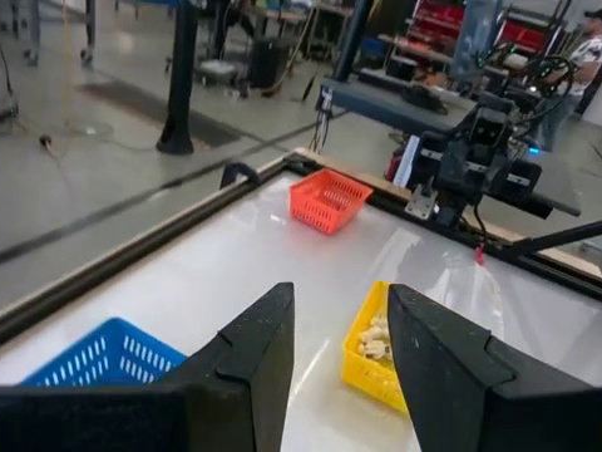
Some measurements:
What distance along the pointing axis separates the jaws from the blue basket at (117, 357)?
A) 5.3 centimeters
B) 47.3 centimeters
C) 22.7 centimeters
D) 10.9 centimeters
C
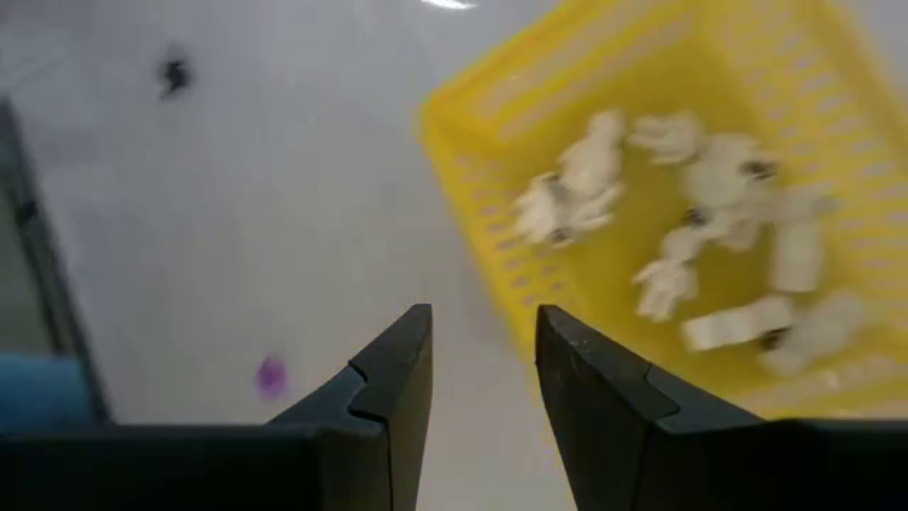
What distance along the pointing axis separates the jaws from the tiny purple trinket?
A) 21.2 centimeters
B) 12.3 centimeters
B
